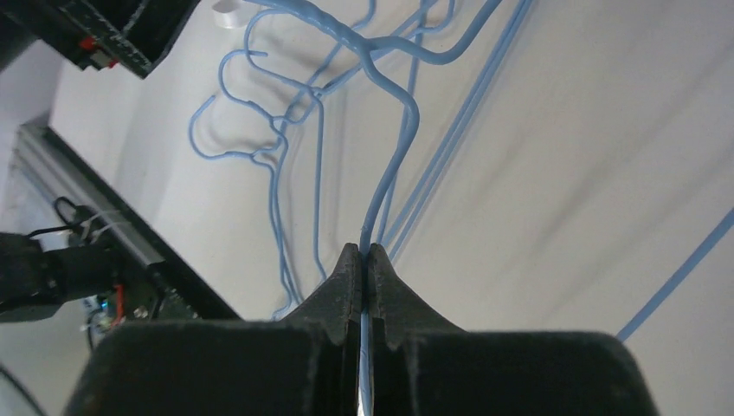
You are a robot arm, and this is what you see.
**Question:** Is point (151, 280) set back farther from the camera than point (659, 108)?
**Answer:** yes

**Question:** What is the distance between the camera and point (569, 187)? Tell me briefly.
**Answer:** 24.0 centimetres, roughly.

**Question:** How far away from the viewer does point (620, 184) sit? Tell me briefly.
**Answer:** 22.7 centimetres from the camera.

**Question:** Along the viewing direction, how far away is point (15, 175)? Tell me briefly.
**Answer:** Roughly 58.9 centimetres.

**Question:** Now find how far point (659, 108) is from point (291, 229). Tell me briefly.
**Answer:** They're about 28.6 centimetres apart.

